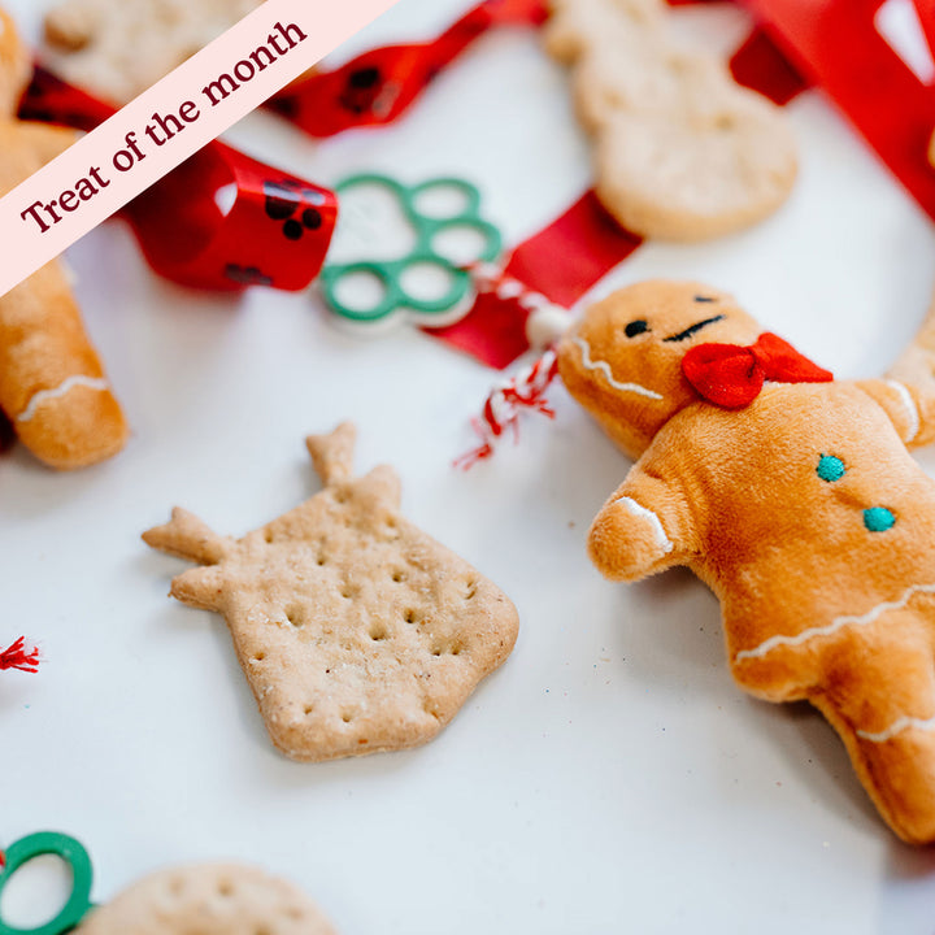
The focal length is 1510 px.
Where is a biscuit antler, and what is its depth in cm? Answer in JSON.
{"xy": [188, 539], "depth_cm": 35.4}
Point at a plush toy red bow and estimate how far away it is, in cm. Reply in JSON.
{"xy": [747, 369], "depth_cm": 33.9}
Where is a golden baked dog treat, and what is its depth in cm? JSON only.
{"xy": [346, 613], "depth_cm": 34.3}
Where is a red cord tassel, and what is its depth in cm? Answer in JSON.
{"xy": [512, 407], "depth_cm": 37.9}
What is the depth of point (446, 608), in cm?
34.2
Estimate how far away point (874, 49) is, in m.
0.44
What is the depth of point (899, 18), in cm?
45.7
